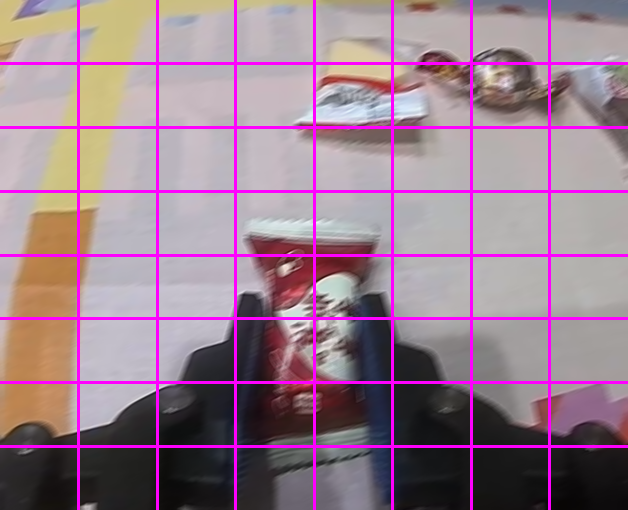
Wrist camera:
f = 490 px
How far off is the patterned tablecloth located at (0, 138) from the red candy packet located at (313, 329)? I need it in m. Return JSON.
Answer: {"value_m": 0.153}
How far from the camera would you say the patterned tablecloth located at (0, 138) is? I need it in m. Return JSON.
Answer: {"value_m": 0.167}
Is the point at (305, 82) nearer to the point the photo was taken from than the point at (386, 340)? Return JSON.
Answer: {"value": false}
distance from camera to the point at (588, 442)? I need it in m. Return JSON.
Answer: {"value_m": 0.070}
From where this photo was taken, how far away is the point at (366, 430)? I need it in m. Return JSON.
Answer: {"value_m": 0.110}
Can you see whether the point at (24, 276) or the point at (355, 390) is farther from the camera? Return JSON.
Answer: {"value": "point at (24, 276)"}
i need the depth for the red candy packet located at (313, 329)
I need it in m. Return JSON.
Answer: {"value_m": 0.112}
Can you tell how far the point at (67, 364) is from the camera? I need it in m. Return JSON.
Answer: {"value_m": 0.123}
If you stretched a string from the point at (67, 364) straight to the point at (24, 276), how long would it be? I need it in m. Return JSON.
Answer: {"value_m": 0.035}
